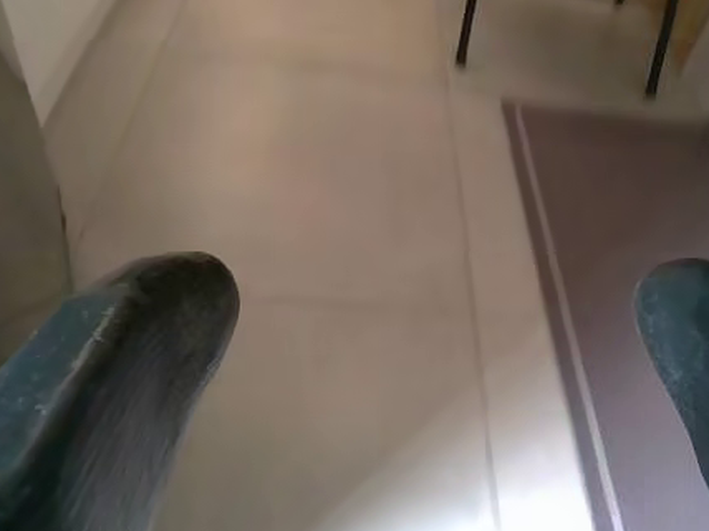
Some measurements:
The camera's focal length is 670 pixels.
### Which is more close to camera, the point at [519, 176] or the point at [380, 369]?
The point at [380, 369] is nearer the lens.

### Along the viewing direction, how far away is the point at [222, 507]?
The point at [222, 507] sits about 81.1 cm away.

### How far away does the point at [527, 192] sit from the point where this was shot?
Estimated at 120.2 cm.

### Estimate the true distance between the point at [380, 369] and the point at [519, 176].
About 51.3 cm apart.

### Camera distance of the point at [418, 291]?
Roughly 101.8 cm.

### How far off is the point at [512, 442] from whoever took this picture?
Maybe 88.0 cm.

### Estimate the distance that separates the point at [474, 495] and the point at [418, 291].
30.8 cm

